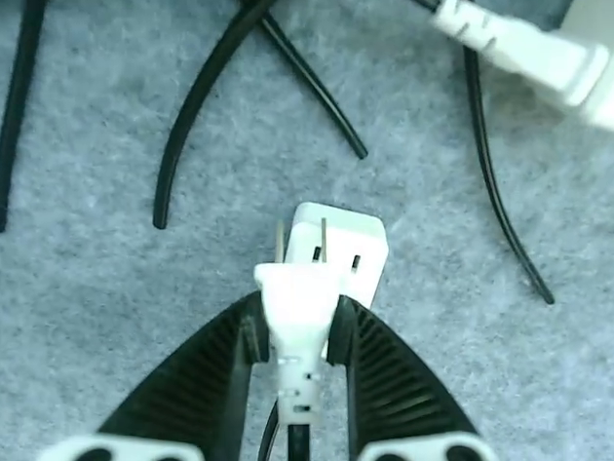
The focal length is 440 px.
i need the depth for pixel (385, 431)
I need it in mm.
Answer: 81 mm
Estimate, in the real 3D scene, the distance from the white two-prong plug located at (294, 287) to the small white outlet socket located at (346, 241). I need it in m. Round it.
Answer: 0.02 m
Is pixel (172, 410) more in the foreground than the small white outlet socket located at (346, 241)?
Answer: yes
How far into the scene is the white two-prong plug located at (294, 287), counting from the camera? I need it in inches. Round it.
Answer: 5 in
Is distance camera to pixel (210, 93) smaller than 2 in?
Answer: no
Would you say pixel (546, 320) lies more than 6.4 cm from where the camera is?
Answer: yes
